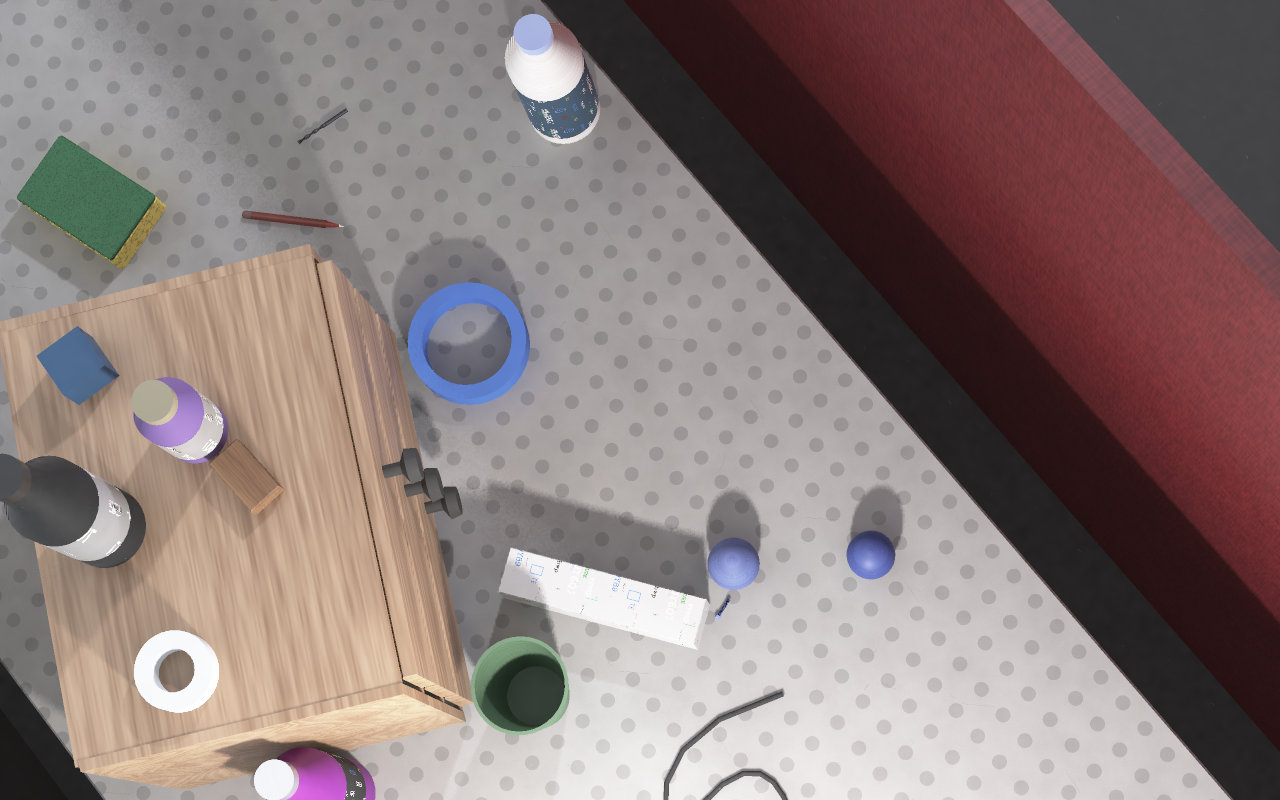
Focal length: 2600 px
The camera sees the block at (246, 476) at a depth of 6.2 ft.
Comparing the bottle at (179, 419) and the point at (772, 429), the more distant object is the point at (772, 429).
Of the point at (1062, 576) and the sponge at (91, 202), the one with the larger depth is the point at (1062, 576).
In the depth comparison of the point at (1088, 428) and the point at (984, 495), the closer one is the point at (1088, 428).
The point at (122, 204) lies at roughly 7.3 ft from the camera.
Seen from the camera, the point at (546, 434) lies at a depth of 7.2 ft.
The distance from the camera to the point at (178, 377) comes out to 6.4 ft.
